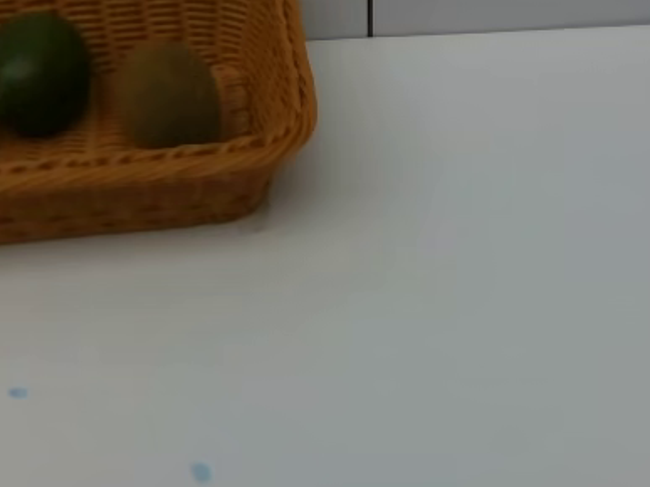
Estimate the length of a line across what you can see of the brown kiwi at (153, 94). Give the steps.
Physical size ≈ 5.7 cm
Edges: (114, 99), (219, 88)
Size in pixels = √((219 - 114)² + (99 - 88)²) = 106 px
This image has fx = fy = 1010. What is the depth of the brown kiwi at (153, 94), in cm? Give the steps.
Depth = focal length × physical size / size in pixels = 1010 × 5.7 / 106 = 54.3 cm
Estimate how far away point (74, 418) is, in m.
0.471
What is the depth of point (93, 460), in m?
0.455
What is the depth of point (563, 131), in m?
0.615
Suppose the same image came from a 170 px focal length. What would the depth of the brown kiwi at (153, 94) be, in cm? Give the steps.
Depth = focal length × physical size / size in pixels = 170 × 5.7 / 106 = 9.1 cm
